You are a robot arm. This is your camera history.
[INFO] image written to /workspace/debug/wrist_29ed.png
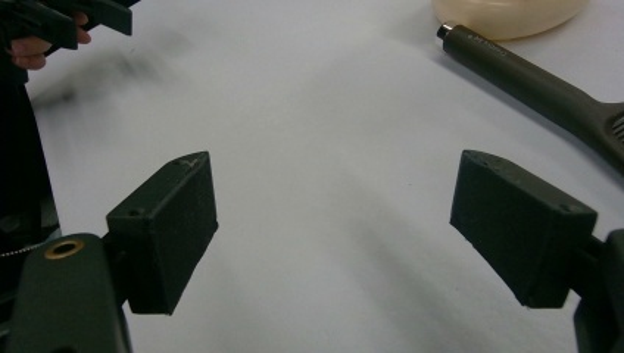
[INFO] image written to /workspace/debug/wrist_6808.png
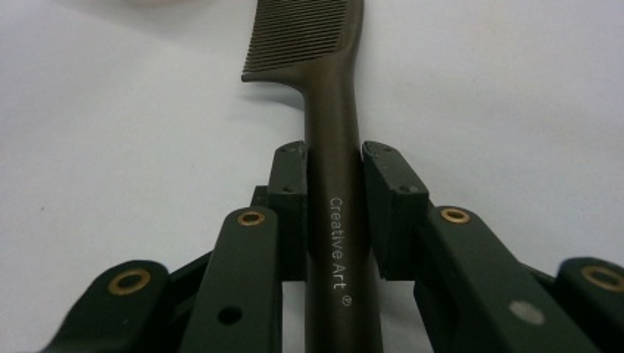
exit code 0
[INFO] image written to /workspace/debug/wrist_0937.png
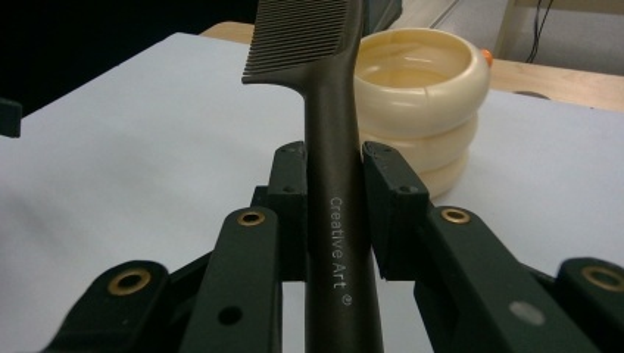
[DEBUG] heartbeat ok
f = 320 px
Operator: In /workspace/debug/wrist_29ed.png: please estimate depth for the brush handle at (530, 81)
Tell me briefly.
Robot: I'd say 17.6 cm.
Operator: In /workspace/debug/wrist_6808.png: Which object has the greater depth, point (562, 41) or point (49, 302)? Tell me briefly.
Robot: Point (562, 41) is the more distant one.
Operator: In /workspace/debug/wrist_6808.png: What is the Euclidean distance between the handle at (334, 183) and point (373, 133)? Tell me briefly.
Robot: 4.2 cm
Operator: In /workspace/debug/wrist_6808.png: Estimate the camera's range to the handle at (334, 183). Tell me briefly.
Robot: That's 8.4 cm.
